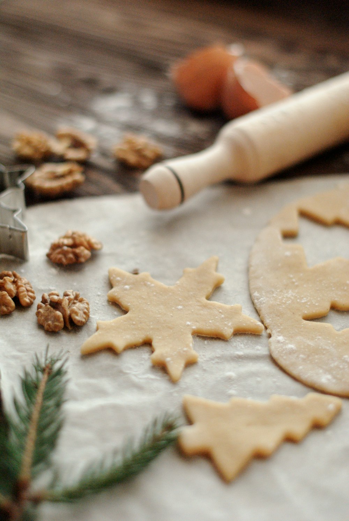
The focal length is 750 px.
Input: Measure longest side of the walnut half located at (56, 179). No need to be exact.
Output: 3cm
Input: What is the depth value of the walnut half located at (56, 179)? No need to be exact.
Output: 45cm
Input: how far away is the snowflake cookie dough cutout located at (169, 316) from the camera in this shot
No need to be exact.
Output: 36cm
